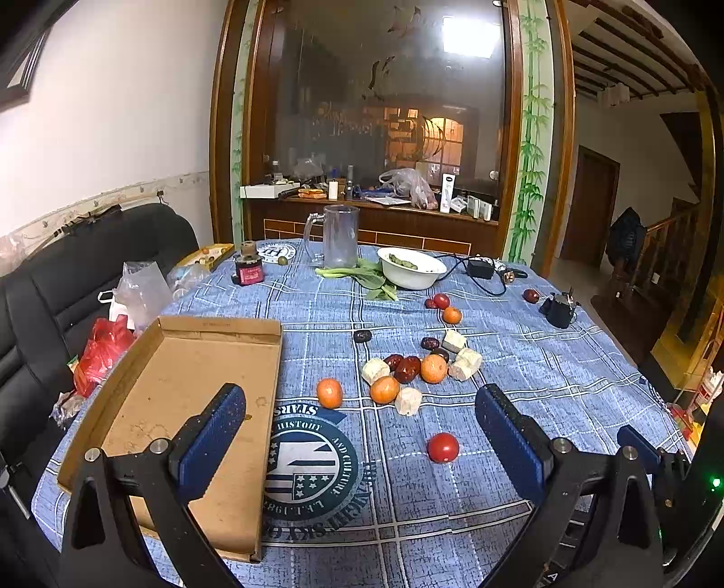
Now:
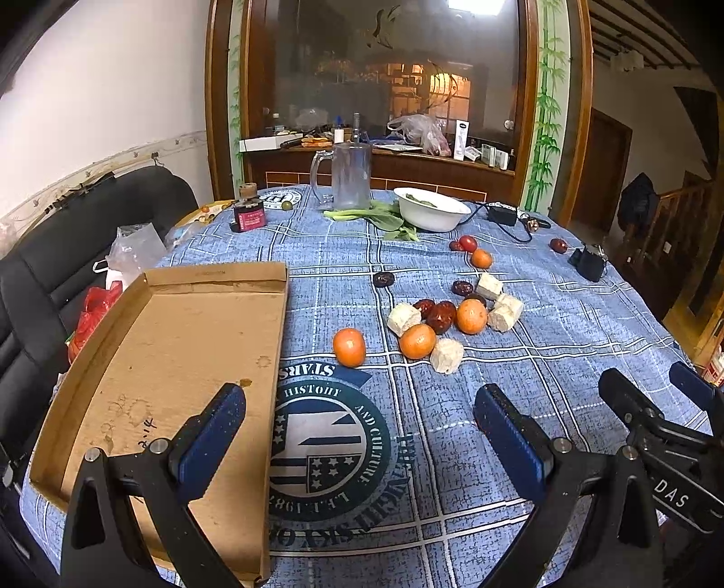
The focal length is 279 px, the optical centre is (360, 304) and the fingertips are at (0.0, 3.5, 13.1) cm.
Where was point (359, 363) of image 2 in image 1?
[337, 406]
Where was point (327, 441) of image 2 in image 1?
[309, 463]
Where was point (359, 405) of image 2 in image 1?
[335, 437]
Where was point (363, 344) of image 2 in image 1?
[340, 391]
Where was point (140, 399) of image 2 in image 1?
[158, 424]
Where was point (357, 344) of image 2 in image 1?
[335, 391]
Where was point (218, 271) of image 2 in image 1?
[224, 323]
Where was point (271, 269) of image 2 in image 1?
[268, 325]
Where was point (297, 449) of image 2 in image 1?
[286, 468]
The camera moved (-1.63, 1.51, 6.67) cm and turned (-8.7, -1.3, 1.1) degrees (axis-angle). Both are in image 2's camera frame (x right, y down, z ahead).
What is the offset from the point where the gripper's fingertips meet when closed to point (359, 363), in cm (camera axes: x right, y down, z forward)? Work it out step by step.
In image 1: (337, 406)
Lens distortion: too large to triangulate
Depth by eye ≈ 23.3 cm
Right of the camera = (x − centre x) × depth / focal length = (359 − 360) × 23.3 / 279 = -0.1 cm
Down from the camera = (y − centre y) × depth / focal length = (363 − 304) × 23.3 / 279 = 4.9 cm
Offset = (right, down, depth) − fingertips = (-0.1, 4.9, 23.3) − (0.0, 3.5, 13.1) = (-0.1, 1.4, 10.2) cm
Would closing now pinch that exact spot? no
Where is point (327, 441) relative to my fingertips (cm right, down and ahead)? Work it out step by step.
In image 1: (309, 463)
Lens distortion: too large to triangulate
Depth by eye ≈ 18.3 cm
Right of the camera ≈ -2.4 cm
Down from the camera ≈ 9.9 cm
Offset = (right, down, depth) − fingertips = (-2.4, 9.9, 18.3) − (0.0, 3.5, 13.1) = (-2.4, 6.4, 5.2) cm
Would closing now pinch that exact spot? no
